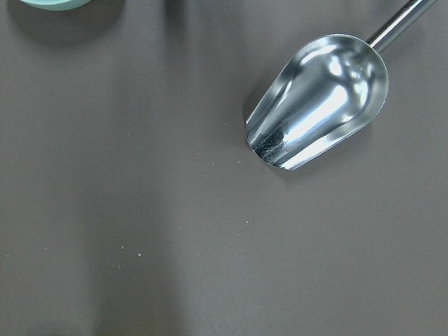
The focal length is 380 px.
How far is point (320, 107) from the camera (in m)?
0.383
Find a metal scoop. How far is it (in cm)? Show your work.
Pixel: (329, 92)
Endpoints: (329, 34), (379, 110)
Size in the image = √((379 - 329)² + (110 - 34)²) = 91 px
Physical size ≈ 8.8 cm
Distance from the camera = focal length × physical size / size in the image = 380 × 8.8 / 91 = 36.7 cm
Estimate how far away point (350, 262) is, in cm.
39.1
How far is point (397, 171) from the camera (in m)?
0.397
